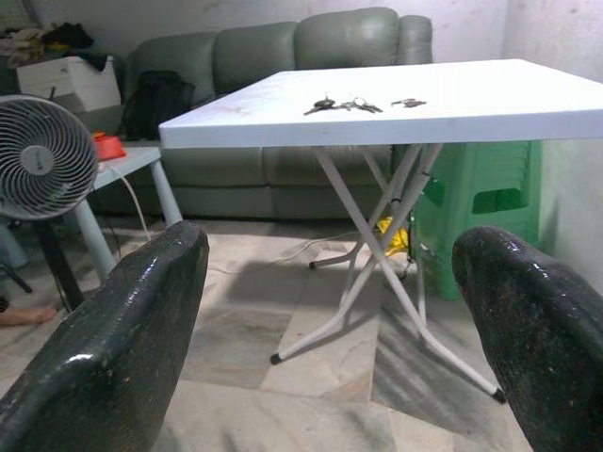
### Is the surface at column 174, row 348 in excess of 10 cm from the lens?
No.

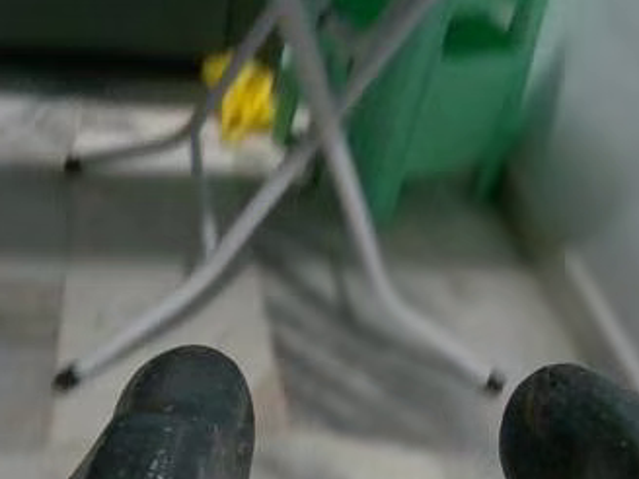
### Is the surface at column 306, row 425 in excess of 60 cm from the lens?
Yes.

